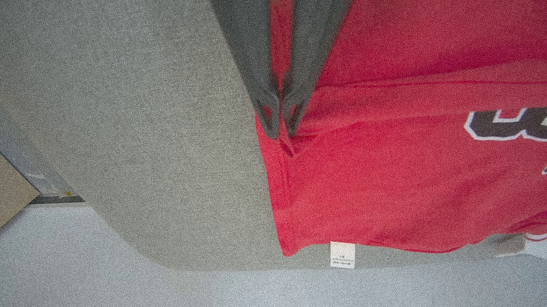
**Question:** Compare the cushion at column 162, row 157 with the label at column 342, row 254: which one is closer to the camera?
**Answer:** cushion

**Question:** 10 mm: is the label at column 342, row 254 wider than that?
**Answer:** Yes.

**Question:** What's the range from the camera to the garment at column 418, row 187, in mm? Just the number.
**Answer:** 175

